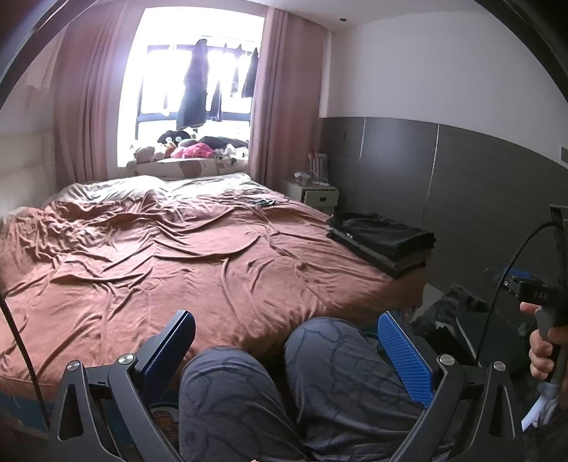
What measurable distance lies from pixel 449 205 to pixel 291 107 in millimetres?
1585

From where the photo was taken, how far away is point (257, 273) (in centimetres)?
55.4

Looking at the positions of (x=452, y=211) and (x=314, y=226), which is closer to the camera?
(x=314, y=226)

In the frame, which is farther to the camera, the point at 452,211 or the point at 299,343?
the point at 452,211

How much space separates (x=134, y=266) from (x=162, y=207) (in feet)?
1.631

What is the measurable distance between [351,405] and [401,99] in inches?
73.70

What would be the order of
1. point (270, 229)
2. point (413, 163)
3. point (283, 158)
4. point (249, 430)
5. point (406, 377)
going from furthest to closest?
point (283, 158)
point (413, 163)
point (270, 229)
point (249, 430)
point (406, 377)

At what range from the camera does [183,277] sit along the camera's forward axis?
52.0 centimetres

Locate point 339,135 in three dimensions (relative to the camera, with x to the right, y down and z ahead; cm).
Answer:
(52.4, -92.1, 192.6)

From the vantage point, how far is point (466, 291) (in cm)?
101.9

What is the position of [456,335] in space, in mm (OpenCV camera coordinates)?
(834, 484, 720)

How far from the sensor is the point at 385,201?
162.0 centimetres

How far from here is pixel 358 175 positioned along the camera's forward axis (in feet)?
5.936

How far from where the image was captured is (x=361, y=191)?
5.929 feet

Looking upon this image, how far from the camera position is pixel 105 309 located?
13.48 inches

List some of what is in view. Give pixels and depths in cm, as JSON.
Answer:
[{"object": "brown cover", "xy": [158, 257], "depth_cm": 59.6}]

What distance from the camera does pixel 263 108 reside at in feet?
5.630

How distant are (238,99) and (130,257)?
7.749 ft
